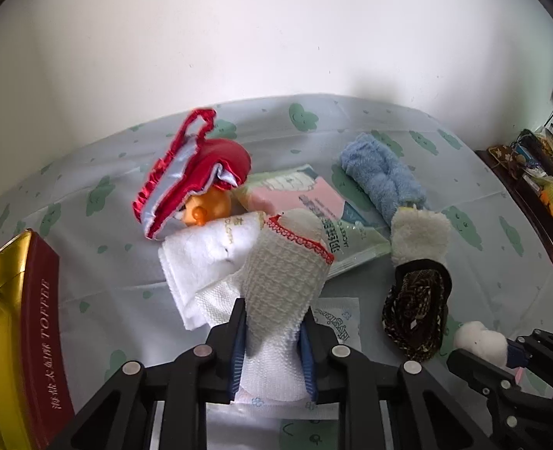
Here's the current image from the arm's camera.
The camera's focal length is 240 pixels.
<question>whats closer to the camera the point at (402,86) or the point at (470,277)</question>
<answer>point at (470,277)</answer>
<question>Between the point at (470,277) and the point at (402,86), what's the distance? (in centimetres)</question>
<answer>40.5</answer>
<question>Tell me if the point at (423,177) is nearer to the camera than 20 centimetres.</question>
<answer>no</answer>
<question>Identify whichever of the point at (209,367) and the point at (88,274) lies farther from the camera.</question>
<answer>point at (88,274)</answer>
